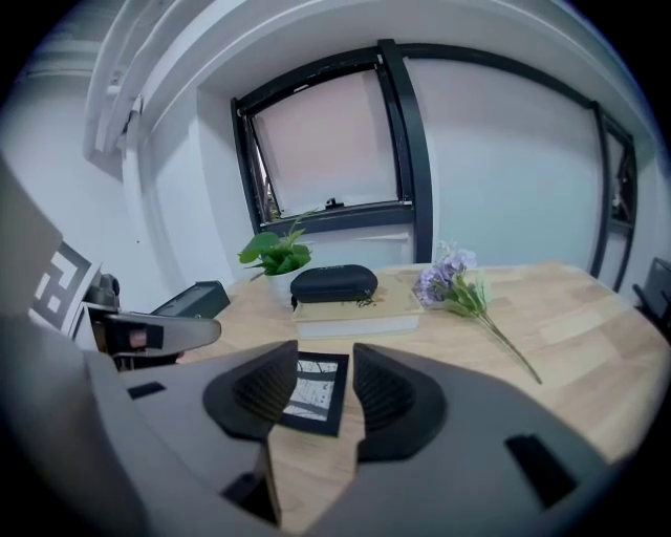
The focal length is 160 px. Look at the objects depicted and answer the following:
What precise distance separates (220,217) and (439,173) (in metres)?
1.08

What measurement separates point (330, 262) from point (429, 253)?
53.8 centimetres

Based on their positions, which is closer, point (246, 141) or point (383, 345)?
point (383, 345)

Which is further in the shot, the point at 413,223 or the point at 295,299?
the point at 413,223

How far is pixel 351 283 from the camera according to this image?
0.26 meters

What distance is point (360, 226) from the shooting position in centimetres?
76.6

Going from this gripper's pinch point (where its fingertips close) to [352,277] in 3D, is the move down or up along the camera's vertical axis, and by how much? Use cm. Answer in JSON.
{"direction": "up", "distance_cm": 3.8}

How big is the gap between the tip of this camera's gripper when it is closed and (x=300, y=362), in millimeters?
153

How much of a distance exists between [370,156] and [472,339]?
0.90 metres

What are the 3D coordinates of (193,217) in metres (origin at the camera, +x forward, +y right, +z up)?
(0.610, -0.669, 0.248)

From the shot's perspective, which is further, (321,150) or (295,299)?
(321,150)

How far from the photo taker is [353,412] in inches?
5.66

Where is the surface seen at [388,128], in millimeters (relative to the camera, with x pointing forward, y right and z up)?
(637, 298, 726)

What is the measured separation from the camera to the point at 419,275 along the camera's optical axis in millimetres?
285

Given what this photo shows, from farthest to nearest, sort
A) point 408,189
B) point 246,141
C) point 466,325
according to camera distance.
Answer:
point 246,141
point 408,189
point 466,325

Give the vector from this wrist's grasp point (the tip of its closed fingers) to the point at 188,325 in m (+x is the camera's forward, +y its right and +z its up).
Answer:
(0.033, -0.156, -0.013)

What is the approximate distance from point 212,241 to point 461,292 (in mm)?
925

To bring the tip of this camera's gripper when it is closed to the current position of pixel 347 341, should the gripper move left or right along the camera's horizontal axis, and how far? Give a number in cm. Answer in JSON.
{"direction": "right", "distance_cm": 3.5}

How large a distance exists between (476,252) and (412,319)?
84.3 centimetres

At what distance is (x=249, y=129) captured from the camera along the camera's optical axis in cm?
69.7

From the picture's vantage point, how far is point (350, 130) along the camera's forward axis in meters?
0.69

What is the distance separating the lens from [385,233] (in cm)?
77.3

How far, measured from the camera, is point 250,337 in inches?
11.51

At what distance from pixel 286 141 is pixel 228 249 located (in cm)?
71.7

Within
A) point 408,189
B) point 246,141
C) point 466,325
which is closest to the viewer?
point 466,325

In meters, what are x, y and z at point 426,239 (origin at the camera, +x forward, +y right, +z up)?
(0.662, 0.440, 0.133)

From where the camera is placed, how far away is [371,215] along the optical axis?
2.376 ft
